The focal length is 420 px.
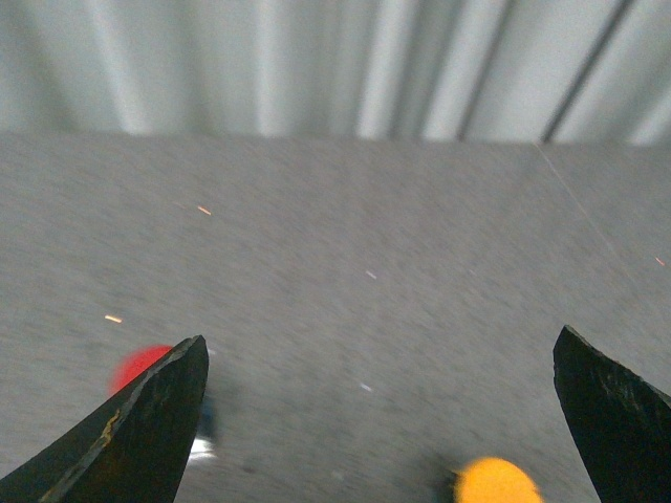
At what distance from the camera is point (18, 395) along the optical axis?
257 millimetres

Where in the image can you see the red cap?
(142, 367)

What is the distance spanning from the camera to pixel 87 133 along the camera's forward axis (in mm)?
447

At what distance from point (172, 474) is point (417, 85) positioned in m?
0.474

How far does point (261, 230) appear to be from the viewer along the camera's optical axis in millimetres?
378

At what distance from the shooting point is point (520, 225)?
426 millimetres

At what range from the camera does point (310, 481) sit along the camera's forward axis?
24.6cm

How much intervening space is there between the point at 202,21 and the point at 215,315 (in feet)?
0.915

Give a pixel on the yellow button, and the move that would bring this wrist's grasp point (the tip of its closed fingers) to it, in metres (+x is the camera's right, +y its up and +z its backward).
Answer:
(493, 482), offset (0.064, -0.087, -0.092)

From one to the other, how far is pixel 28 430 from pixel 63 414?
0.059 feet

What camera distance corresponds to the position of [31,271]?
12.56 inches

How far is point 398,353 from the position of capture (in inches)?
12.23

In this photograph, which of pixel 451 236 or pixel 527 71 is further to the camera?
pixel 527 71

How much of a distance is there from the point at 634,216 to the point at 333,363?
38.9 cm

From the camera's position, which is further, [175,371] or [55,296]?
[55,296]

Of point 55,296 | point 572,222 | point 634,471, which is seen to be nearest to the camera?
point 634,471

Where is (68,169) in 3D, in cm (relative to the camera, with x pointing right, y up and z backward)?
(-25.9, 8.6, -40.4)

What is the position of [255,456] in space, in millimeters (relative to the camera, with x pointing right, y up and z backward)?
(-48, -120, -251)

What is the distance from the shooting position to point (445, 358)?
0.313 m
